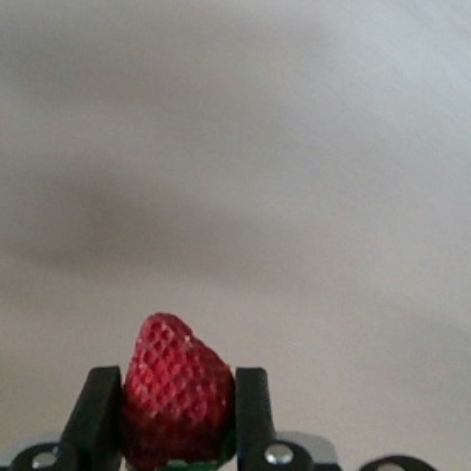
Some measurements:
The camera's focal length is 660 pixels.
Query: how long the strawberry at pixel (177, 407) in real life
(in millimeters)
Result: 35
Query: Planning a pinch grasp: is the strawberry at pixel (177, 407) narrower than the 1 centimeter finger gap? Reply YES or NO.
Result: NO.
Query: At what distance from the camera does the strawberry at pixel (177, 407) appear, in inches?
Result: 5.4
